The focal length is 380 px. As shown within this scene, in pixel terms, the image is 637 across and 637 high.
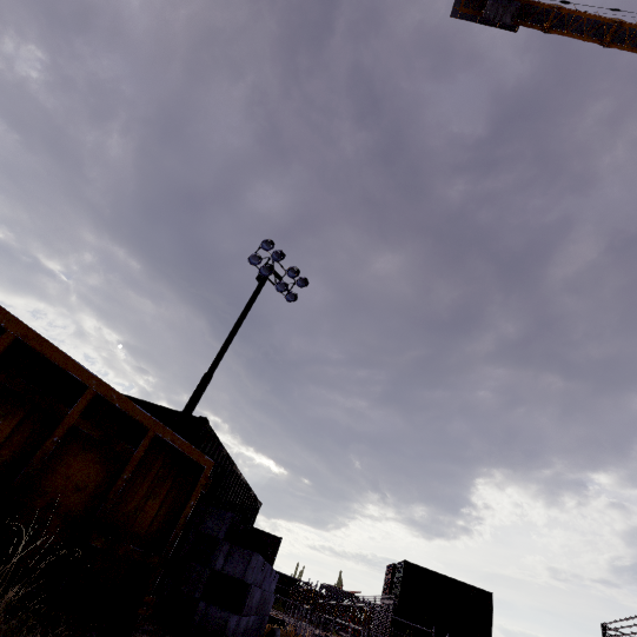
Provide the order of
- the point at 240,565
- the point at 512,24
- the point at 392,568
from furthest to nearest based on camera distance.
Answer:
the point at 512,24 > the point at 392,568 > the point at 240,565

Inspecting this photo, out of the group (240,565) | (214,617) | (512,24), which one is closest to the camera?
(214,617)

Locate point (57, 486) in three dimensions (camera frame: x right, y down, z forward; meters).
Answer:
(-2.14, 1.37, 3.29)

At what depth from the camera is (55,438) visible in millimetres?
3219

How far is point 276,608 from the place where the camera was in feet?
111

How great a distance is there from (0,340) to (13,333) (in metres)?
0.09

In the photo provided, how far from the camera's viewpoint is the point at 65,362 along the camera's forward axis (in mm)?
3255

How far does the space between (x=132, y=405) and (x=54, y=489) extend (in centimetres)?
84

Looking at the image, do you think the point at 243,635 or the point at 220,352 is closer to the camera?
the point at 243,635

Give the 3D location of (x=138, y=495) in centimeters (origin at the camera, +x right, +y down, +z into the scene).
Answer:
(-176, 173, 392)

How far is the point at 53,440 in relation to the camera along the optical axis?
320 centimetres

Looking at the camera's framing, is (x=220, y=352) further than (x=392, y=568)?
No

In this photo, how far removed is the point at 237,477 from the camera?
892cm

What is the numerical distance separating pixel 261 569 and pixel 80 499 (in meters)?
4.37

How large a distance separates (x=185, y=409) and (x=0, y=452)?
10.2 meters

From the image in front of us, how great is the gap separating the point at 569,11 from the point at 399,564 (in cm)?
4842

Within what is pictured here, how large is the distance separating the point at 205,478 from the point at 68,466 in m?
1.56

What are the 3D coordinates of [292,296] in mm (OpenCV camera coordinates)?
(-1065, -1047, 16570)

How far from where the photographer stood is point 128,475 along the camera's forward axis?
377 cm

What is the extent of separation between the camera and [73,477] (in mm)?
3397

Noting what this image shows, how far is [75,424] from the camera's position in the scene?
336 cm

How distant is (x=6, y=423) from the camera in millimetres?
2982

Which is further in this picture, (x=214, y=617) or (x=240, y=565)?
(x=240, y=565)
